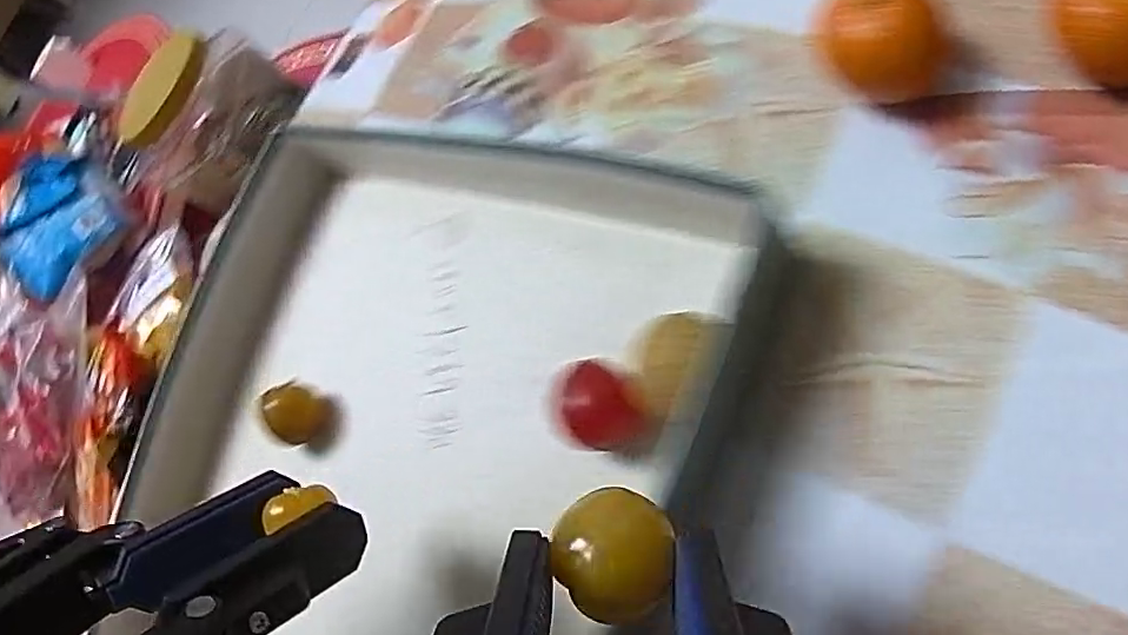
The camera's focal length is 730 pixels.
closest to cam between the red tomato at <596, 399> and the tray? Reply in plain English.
The red tomato is nearer the lens.

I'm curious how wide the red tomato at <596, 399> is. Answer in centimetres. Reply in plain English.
I'd estimate 2.0 centimetres.

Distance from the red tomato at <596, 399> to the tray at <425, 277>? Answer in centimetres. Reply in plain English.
Roughly 9.4 centimetres.

